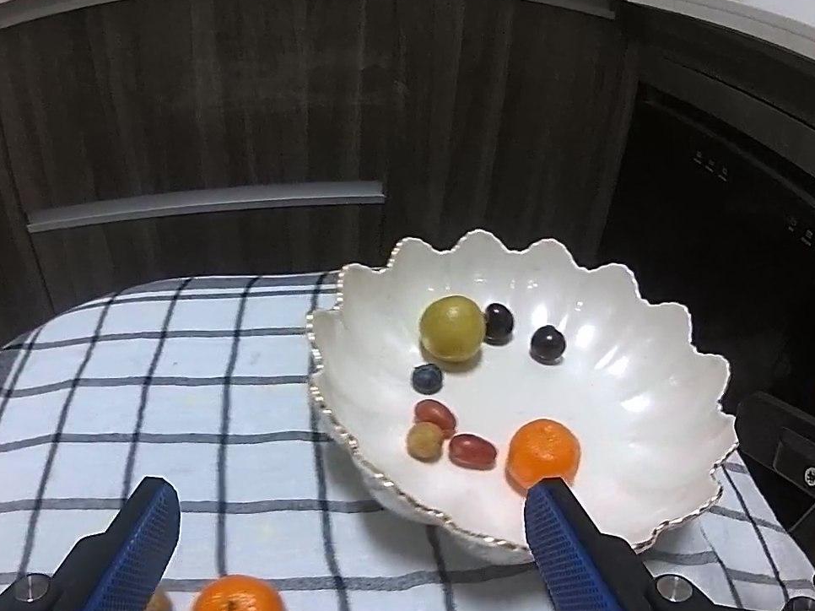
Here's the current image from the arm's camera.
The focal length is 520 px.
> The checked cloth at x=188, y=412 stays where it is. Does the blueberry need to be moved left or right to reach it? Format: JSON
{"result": "left"}
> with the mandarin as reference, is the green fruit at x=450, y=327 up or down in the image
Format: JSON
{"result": "up"}
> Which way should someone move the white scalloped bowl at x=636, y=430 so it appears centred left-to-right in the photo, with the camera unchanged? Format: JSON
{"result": "left"}
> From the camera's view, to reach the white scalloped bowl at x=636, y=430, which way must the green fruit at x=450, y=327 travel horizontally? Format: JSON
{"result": "right"}
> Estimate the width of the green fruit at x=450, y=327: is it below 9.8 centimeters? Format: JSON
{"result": true}
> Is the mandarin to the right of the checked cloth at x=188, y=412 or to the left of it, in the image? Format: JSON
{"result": "right"}
